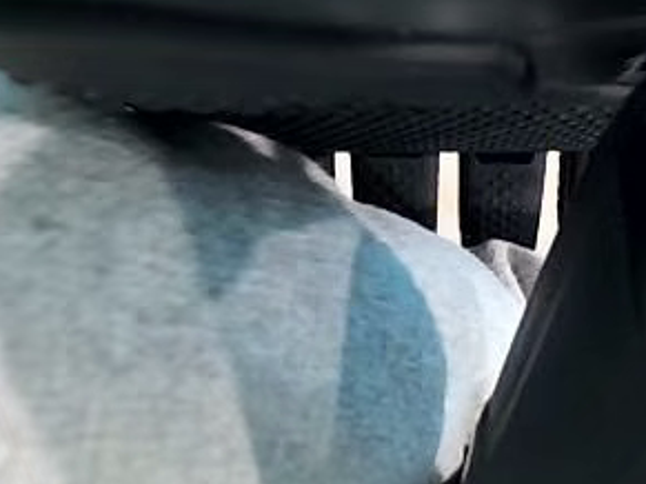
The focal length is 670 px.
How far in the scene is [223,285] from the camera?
2.83 inches

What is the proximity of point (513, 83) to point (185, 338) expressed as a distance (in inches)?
1.57

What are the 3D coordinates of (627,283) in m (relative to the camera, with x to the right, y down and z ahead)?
(0.028, 0.004, 0.058)

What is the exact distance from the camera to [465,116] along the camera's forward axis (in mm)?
93

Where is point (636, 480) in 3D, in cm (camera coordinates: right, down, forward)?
(2.9, 2.2, 5.9)

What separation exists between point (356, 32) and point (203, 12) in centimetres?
1.3

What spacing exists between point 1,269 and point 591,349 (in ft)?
0.17

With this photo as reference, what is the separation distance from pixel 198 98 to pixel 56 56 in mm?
12

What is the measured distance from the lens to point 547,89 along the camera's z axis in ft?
0.21

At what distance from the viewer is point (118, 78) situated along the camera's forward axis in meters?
0.07

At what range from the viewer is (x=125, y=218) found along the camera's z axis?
0.228ft

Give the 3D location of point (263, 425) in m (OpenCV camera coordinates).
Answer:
(-0.006, 0.018, 0.070)

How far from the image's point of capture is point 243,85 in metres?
0.07

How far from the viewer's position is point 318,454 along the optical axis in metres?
0.07

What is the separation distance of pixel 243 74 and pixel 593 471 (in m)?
0.05

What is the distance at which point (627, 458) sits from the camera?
0.06m

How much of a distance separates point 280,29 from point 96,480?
4.1cm

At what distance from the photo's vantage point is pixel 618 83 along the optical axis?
2.39 inches
